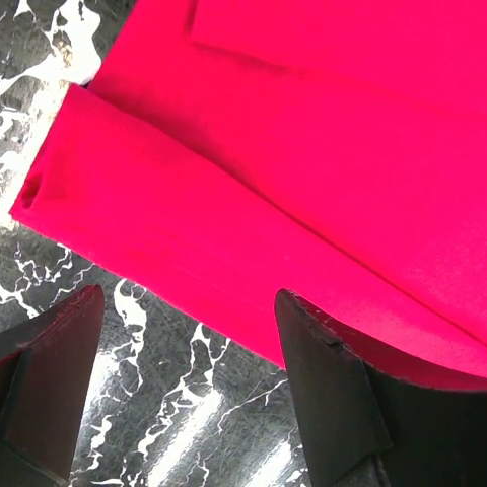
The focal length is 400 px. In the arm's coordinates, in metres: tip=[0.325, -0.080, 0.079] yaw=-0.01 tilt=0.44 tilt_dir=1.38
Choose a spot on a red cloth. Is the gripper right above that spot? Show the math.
Red cloth: pixel (320, 149)
Going straight down, the gripper lands at: (180, 236)
Gap right in the image ~ 0.070 m
Gap up in the image ~ 0.043 m
Image right, in the arm's axes = (cos(yaw), sin(yaw)) = (cos(-0.01), sin(-0.01)) = (1.000, -0.010)
Image up, in the arm's axes = (-sin(yaw), cos(yaw)) = (0.010, 1.000)
Move = gap right * image right + gap up * image up = 0.070 * (1.000, -0.010) + 0.043 * (0.010, 1.000) = (0.070, 0.042) m
Target = tip + move = (0.325, -0.080) + (0.070, 0.042) = (0.395, -0.038) m
Length of the move = sqrt(0.070**2 + 0.042**2) = 0.082 m
Lined up (within 0.02 m)? 0.082 >= 0.02, so no
